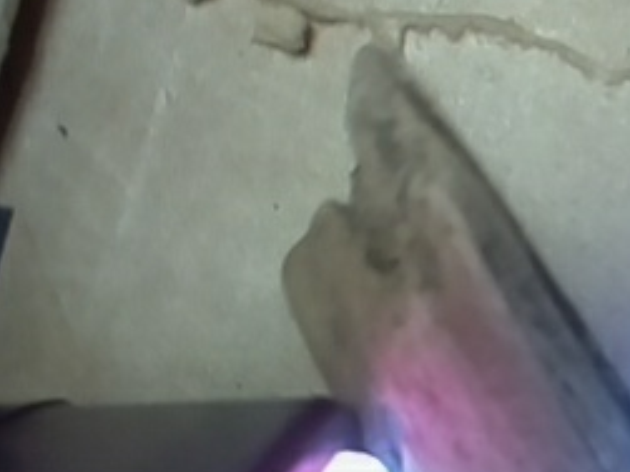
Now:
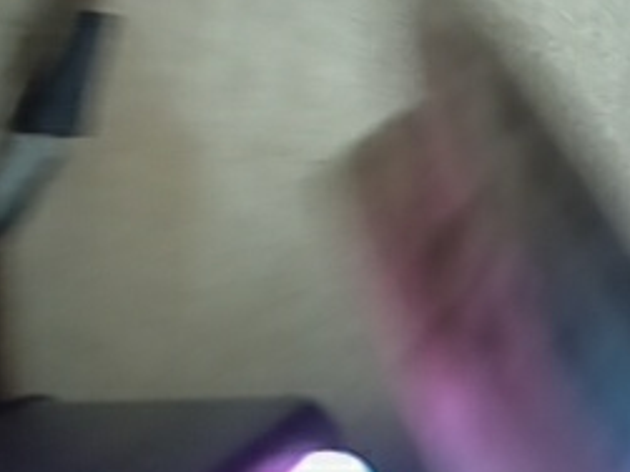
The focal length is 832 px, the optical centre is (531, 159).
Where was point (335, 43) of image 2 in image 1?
[259, 240]
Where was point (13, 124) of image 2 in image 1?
out of view
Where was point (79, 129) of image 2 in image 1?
out of view
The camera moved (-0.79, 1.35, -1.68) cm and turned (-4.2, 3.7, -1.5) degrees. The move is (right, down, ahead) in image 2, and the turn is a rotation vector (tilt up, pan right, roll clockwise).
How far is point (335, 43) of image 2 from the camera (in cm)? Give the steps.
In image 1: (259, 240)
Lens distortion: small
Without the rotation = (259, 240) rotated by (4.2, -3.7, 1.5) degrees = (198, 172)
Disparity in x = 198 - 335 = -137 px
Pixels from centre = 198 - 531 = -333 px
Depth = (focal length * move right - pixels from centre * move ahead) / disparity = (832 * (-0.79) - (-333) * (-1.68)) / (-137) = (-657.28 - 559.44) / (-137) = -1216.72 / (-137) = 8.9 cm
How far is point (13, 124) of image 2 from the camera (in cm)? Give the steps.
In image 1: out of view, so can't triangulate
Depth by eye: about 8.8 cm
